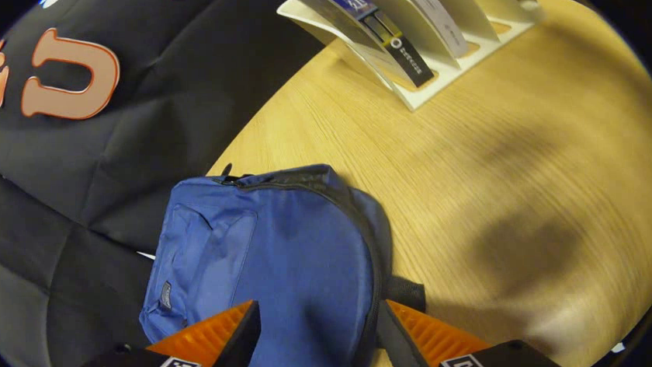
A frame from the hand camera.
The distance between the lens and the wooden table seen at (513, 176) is 17.5 centimetres.
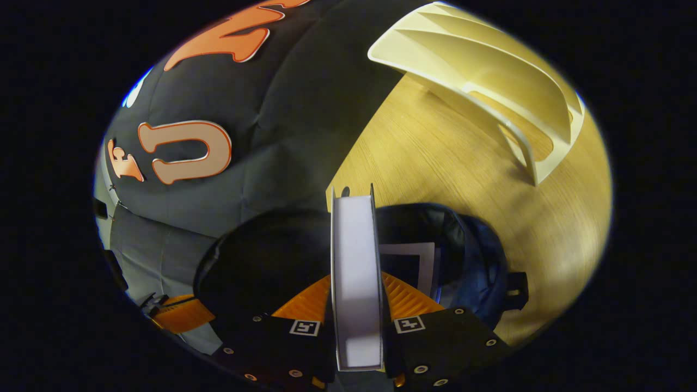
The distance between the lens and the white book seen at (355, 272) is 11.7 centimetres.
